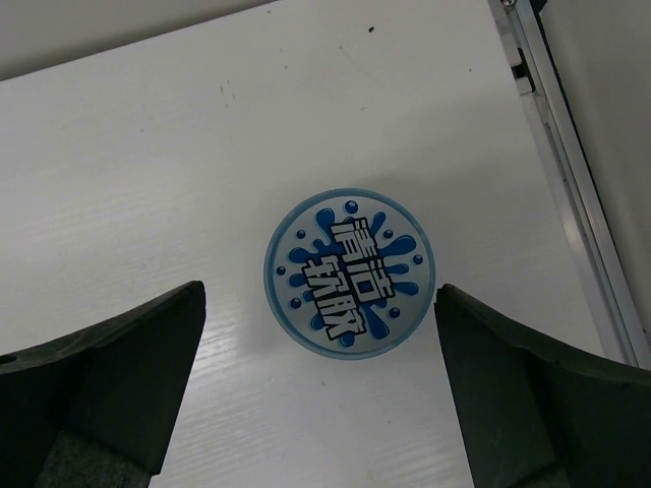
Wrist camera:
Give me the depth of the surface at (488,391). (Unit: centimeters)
10 cm
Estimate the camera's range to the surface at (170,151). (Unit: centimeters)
21 cm
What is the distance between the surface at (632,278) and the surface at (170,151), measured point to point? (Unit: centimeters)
28 cm
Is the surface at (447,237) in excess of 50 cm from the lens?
no
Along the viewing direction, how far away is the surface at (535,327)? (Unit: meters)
0.22 m
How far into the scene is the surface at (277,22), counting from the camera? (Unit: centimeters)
22 cm
